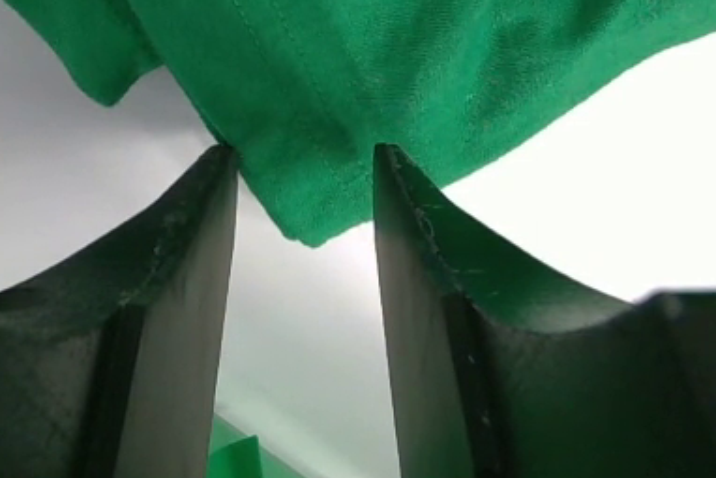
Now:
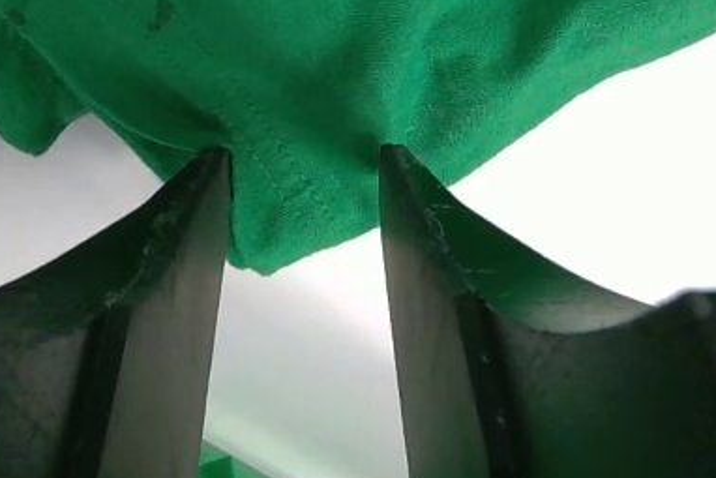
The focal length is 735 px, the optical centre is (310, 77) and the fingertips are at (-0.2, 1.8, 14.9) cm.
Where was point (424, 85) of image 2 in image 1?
[486, 51]
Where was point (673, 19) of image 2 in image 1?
out of view
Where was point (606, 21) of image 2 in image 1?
out of view
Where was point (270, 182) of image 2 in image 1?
[318, 152]
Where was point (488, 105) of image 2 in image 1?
[547, 73]
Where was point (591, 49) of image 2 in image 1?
[650, 19]
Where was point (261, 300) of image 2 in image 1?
[303, 275]
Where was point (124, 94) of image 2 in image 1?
[195, 48]
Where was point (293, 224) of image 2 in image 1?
[340, 193]
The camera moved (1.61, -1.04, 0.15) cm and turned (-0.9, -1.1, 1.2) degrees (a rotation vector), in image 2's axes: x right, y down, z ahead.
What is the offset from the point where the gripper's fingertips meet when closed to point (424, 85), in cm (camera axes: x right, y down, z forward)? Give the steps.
In image 1: (486, 51)
Lens distortion: small
With the camera's turn undone = (486, 51) rotated by (0.9, 1.1, -1.2) degrees = (500, 35)
Parallax in x = 500 − 424 = 76 px
Pixels from centre = 500 − 310 = 190 px
Depth = (focal length × move right − pixels from centre × move ahead) ÷ parallax = (735 × 1.61 − 190 × 0.15) ÷ 76 = (1183.35 − 28.5) ÷ 76 = 1154.85 ÷ 76 = 15.2 cm
Right of the camera = (x − centre x) × depth ÷ focal length = (424 − 310) × 15.2 ÷ 735 = 2.4 cm
Down from the camera = (y − centre y) × depth ÷ focal length = (85 − 77) × 15.2 ÷ 735 = 0.2 cm
Offset = (right, down, depth) − fingertips = (2.4, 0.2, 15.2) − (-0.2, 1.8, 14.9) = (2.6, -1.6, 0.3) cm
Would the fingertips close on that exact spot? maybe
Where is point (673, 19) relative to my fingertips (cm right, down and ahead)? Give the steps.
In image 1: out of view, so can't triangulate
Depth by eye ≈ 14.4 cm
Right of the camera = (x − centre x) × depth ÷ focal length = (673 − 310) × 14.4 ÷ 735 = 7.1 cm
Down from the camera = (y − centre y) × depth ÷ focal length = (19 − 77) × 14.4 ÷ 735 = -1.1 cm
Offset = (right, down, depth) − fingertips = (7.1, -1.1, 14.4) − (-0.2, 1.8, 14.9) = (7.3, -2.9, -0.5) cm
Would the fingertips close on that exact spot? no
